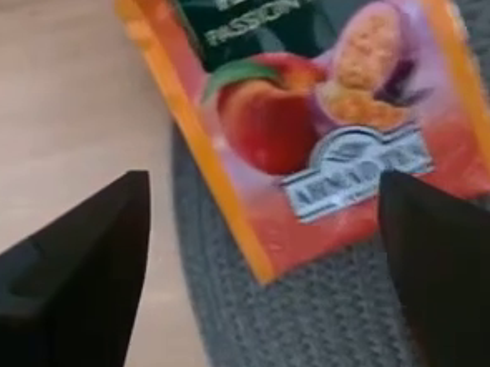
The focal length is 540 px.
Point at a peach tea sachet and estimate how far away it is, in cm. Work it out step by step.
Pixel: (298, 32)
Endpoints: (180, 128), (456, 19)
Size in the image = √((456 - 180)² + (128 - 19)²) = 297 px
Physical size ≈ 6.5 cm
Depth = focal length · physical size / size in the image = 540 · 6.5 / 297 = 11.8 cm
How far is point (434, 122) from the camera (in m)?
0.120
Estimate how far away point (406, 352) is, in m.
0.136
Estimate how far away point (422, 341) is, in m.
0.089
